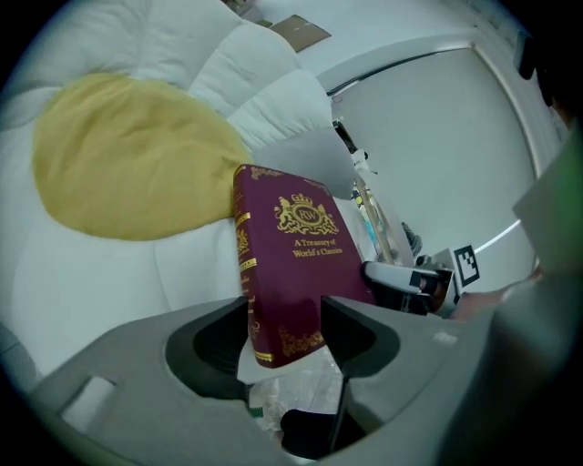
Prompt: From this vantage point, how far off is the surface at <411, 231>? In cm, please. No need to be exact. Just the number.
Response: 83

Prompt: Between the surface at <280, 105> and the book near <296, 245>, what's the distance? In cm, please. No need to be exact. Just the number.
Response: 42

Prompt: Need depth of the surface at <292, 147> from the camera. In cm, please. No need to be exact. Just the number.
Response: 34

